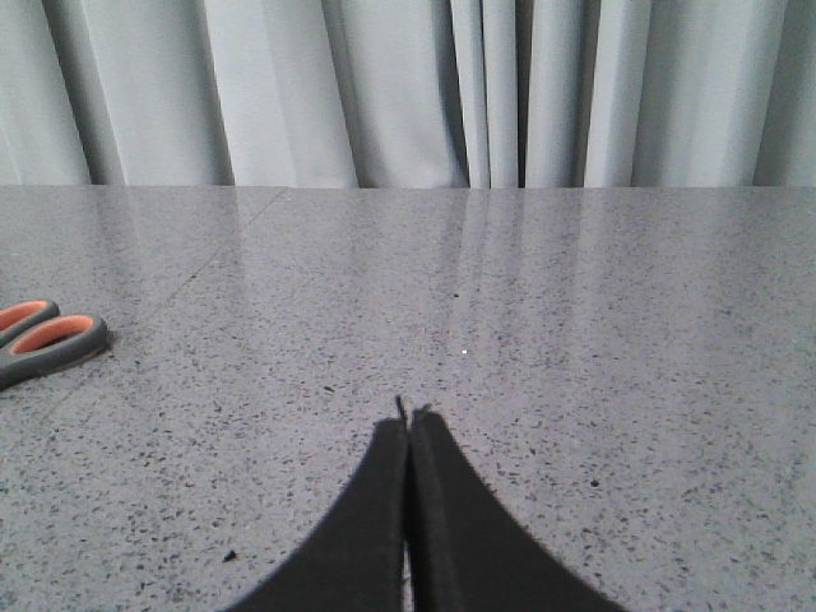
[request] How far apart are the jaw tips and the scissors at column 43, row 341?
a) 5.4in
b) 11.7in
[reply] b) 11.7in
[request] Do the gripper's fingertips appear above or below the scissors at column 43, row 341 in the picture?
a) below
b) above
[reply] a) below
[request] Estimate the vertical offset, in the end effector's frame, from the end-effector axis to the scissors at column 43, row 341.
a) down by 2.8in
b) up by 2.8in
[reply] a) down by 2.8in
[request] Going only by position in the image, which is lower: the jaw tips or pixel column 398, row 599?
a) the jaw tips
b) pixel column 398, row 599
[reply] b) pixel column 398, row 599
